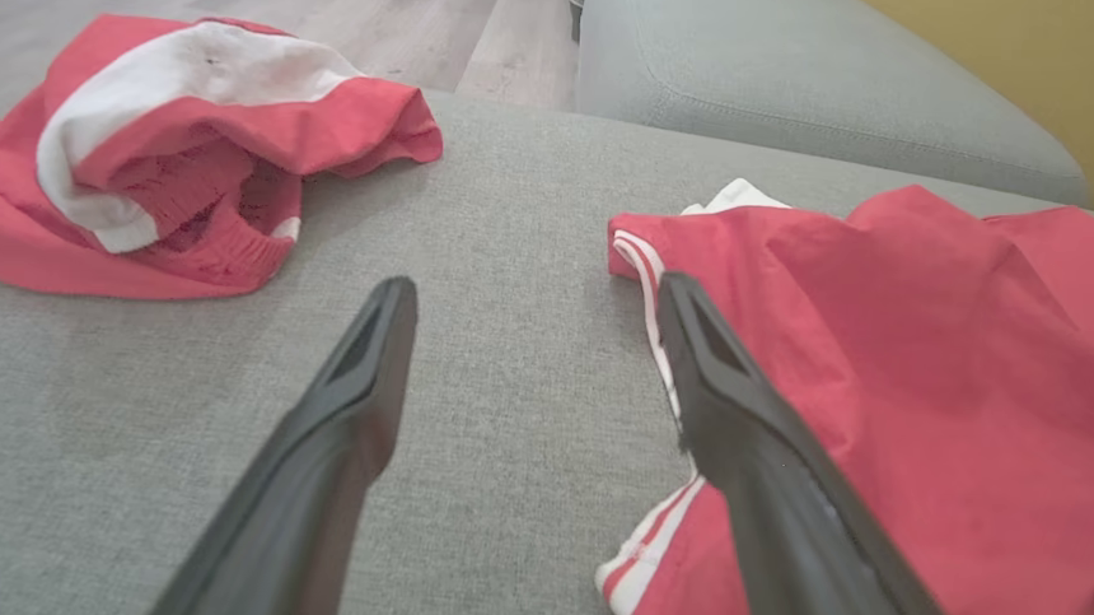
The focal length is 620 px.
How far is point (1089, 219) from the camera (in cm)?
37.5
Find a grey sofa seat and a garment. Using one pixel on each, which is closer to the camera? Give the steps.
Grey sofa seat: at (733, 51), depth: about 73.9 cm
Garment: at (122, 191), depth: about 20.6 cm
Compare the depths: 20.6 < 73.9
Closer to the camera: garment
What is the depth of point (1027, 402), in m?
0.24
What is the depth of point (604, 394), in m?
0.23
